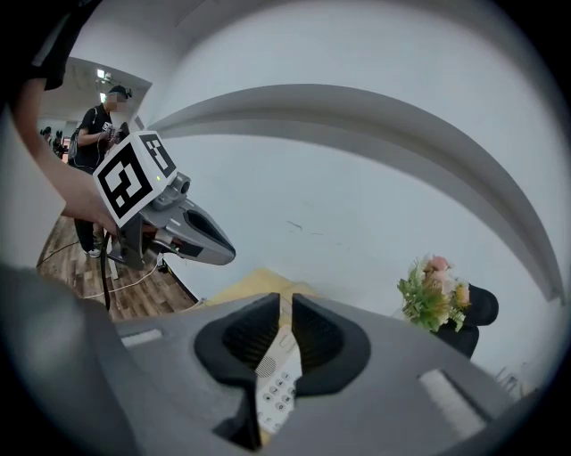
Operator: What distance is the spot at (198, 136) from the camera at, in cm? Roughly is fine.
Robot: 80 centimeters.
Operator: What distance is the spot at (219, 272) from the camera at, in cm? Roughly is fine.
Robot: 77 centimeters.
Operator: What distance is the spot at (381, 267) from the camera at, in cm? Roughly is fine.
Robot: 44 centimeters.
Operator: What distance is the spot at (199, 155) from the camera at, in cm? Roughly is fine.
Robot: 80 centimeters.
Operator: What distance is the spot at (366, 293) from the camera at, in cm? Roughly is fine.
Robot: 47 centimeters.
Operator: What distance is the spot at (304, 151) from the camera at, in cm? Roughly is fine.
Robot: 53 centimeters.
